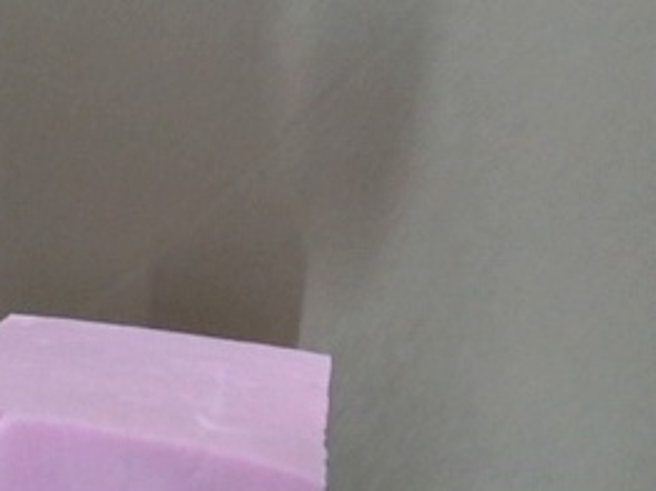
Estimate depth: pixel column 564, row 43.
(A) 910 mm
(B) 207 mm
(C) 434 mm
(B) 207 mm
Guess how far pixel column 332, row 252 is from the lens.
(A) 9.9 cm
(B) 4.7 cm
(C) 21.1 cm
(C) 21.1 cm
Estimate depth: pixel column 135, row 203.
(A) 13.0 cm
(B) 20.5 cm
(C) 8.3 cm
(B) 20.5 cm
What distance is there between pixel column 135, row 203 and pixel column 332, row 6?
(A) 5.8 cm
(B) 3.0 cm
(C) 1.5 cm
(A) 5.8 cm
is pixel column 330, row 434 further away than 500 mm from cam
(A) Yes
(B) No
(B) No
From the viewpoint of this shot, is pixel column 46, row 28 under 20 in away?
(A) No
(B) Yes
(B) Yes
